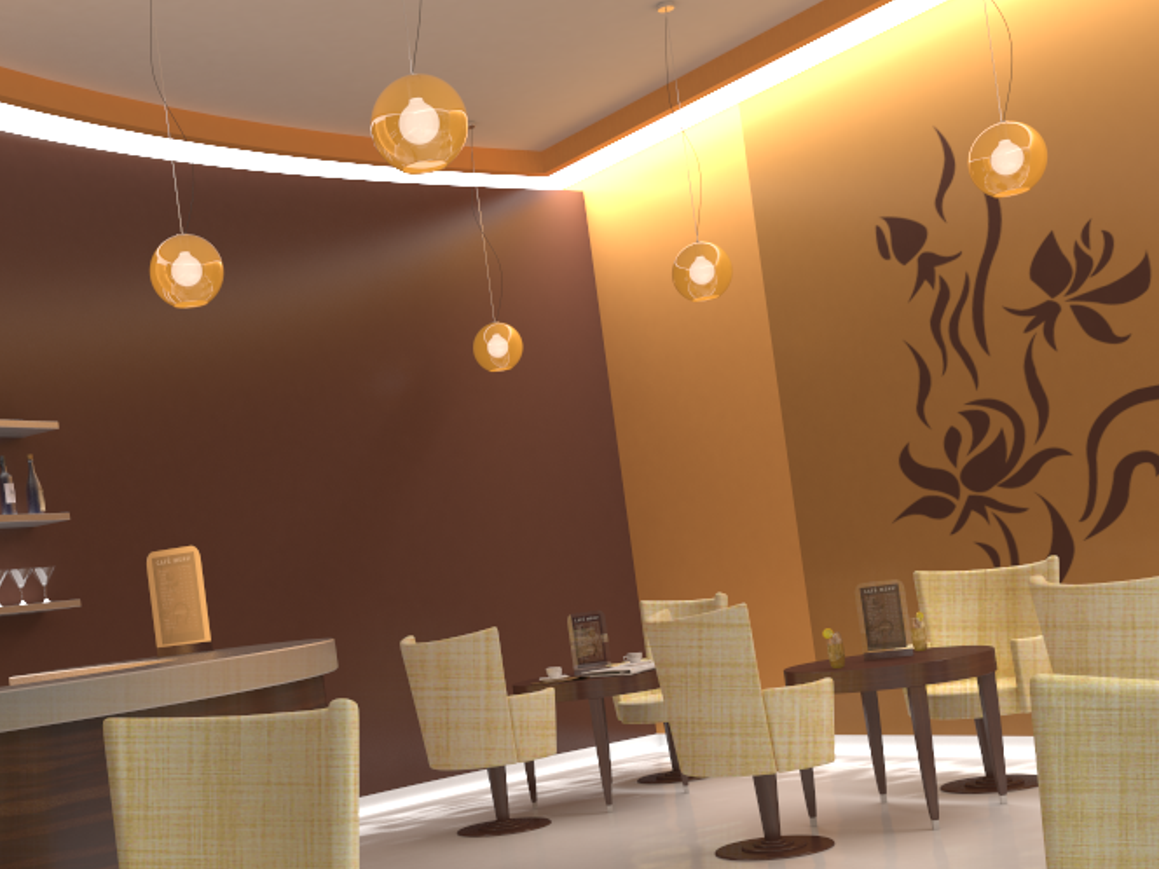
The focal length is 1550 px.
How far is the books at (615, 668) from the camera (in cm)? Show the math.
Edge pixels: (576, 673), (654, 665)
Actual size ≈ 40.7 cm
Size in pixels = √((654 - 576)² + (673 - 665)²) = 78 px
Depth = focal length · actual size / size in pixels = 1550 · 40.7 / 78 = 808.8 cm
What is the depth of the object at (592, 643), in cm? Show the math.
Edge pixels: (584, 614), (592, 670)
Actual size ≈ 30.4 cm
Size in pixels = √((592 - 584)² + (670 - 614)²) = 57 px
Depth = focal length · actual size / size in pixels = 1550 · 30.4 / 57 = 826.7 cm
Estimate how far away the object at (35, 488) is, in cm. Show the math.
Edge pixels: (31, 456), (35, 514)
Actual size ≈ 28.1 cm
Size in pixels = √((35 - 31)² + (514 - 456)²) = 58 px
Depth = focal length · actual size / size in pixels = 1550 · 28.1 / 58 = 750.9 cm
